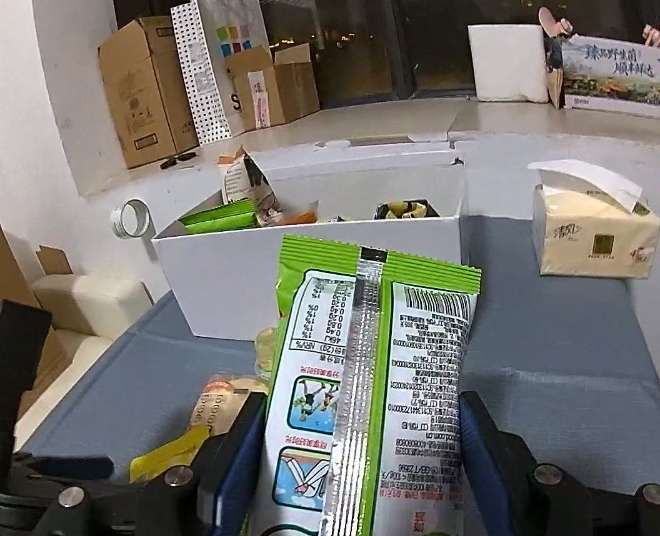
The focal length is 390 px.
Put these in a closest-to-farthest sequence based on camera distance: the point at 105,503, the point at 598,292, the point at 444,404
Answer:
the point at 105,503 < the point at 444,404 < the point at 598,292

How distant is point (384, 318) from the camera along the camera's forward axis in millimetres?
124

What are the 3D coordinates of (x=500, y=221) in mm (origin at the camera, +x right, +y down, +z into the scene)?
(233, -68, 493)

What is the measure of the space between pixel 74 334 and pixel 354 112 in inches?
40.30

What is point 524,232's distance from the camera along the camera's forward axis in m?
0.457

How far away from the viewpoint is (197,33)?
78.1cm

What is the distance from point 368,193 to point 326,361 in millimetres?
378

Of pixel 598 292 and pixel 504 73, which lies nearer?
pixel 598 292

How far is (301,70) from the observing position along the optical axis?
942 millimetres

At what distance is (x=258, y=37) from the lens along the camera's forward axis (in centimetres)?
97.9

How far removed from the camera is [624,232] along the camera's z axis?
11.90 inches

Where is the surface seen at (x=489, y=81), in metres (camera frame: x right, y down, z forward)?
(0.335, -0.415, 0.717)

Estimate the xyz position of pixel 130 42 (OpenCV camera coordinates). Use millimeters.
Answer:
(-515, -583, 763)

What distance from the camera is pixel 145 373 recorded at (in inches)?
14.17

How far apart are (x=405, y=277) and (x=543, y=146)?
1.362ft

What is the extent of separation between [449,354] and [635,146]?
476mm

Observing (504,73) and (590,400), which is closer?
(590,400)

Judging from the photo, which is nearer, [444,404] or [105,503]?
[105,503]

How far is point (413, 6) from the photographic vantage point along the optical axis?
84.6cm

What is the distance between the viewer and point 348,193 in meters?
0.478

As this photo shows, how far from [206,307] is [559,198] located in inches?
14.84

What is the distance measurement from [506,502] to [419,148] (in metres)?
0.495

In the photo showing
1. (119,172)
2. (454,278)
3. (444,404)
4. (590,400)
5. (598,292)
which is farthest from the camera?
(119,172)
